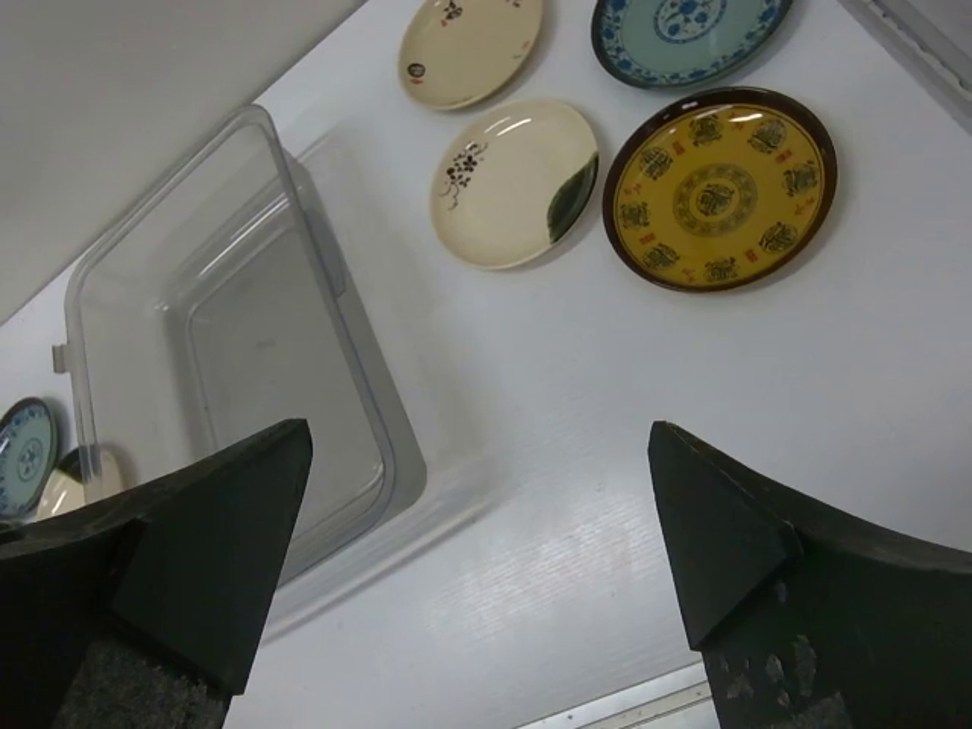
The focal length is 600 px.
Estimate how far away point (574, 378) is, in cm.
43.2
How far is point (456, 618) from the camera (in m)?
0.429
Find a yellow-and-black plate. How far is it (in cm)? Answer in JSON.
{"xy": [720, 189], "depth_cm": 41.1}
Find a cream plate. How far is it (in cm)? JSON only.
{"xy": [514, 181], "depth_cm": 49.7}
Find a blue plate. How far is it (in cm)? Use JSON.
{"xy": [653, 44], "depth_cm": 46.3}
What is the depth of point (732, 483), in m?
0.101
